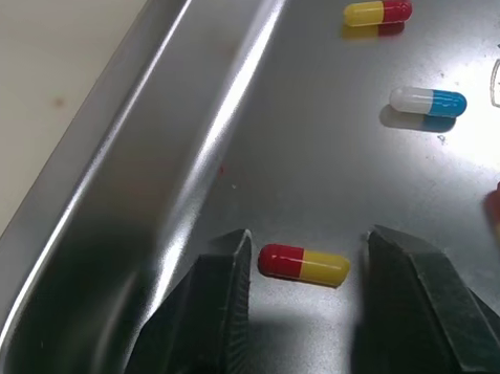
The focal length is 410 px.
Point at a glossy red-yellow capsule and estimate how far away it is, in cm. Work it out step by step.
Location: (281, 261)
Edges: (259, 257), (347, 272)
Size in the image = √((347 - 259)² + (272 - 257)²) = 89 px
Real size ≈ 2.2 cm
Distance from the camera = focal length × real size / size in the image = 410 × 2.2 / 89 = 10.1 cm
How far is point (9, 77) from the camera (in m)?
0.12
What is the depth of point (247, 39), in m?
0.13
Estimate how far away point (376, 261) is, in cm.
9.8
